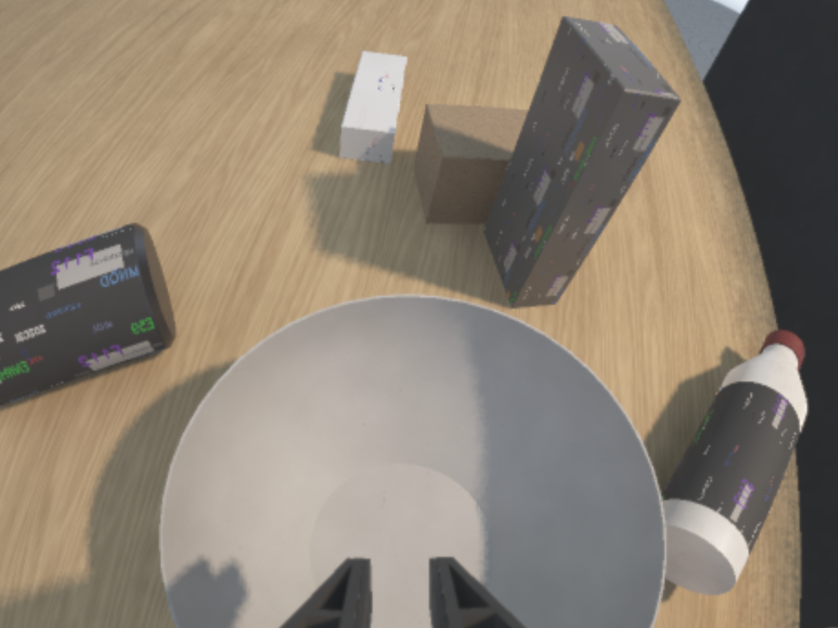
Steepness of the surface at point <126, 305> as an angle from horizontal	48 deg
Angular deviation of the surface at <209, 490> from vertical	23 deg
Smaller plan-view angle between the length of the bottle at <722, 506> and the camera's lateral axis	48 deg
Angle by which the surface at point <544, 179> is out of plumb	0 deg
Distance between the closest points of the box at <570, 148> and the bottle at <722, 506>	4.2 inches
